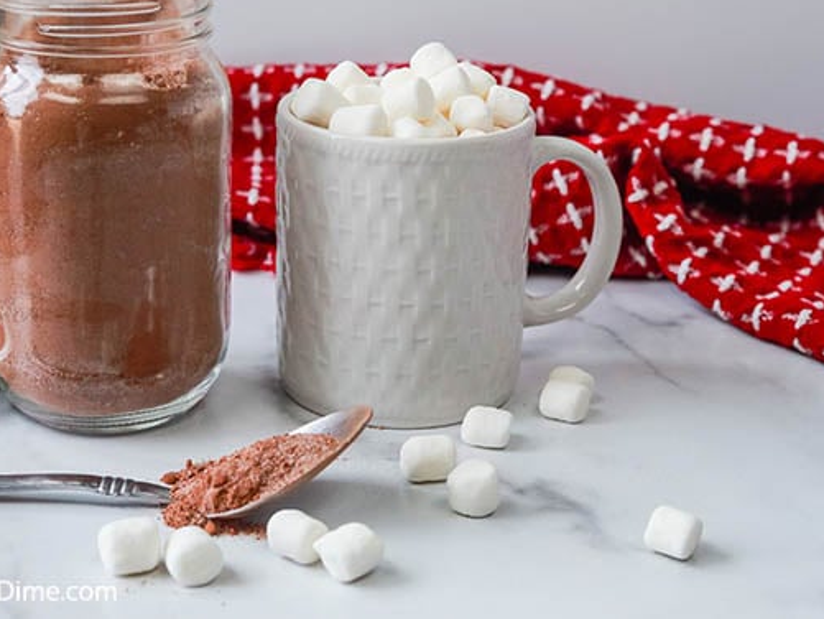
Check the length of the pile of marshmallows in mug at x=412, y=99. (Unit: cm)
8.5
Before I do anything, I need to know how wide the white ceramic mug at x=418, y=267 is. (Unit: cm)
12.9
Looking at this picture, how long is the spoon bowl? (Unit: cm)
6.7
Set the gripper width for the marshmallow at x=349, y=552: how wide is it? (Unit: cm)
1.8
Quick one: depth of the glass jar at x=101, y=193? (Unit: cm)
80.9
From where this photo was taken, how far away is the jar rim at x=97, y=5? (Unit: cm)
80.1
